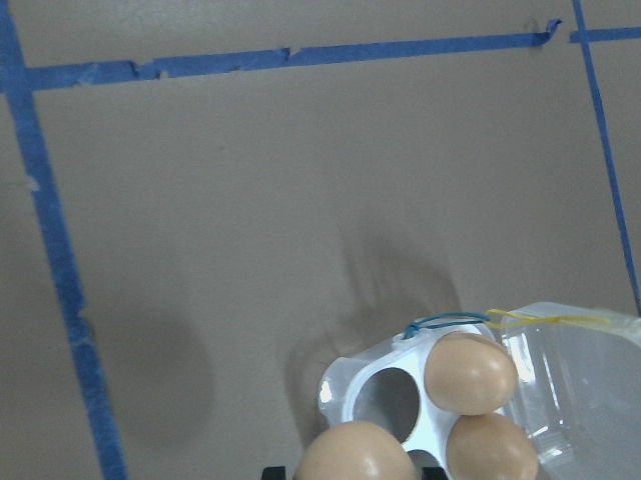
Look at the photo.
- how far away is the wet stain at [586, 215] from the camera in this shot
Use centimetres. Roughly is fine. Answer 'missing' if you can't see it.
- missing
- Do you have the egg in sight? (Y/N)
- Y
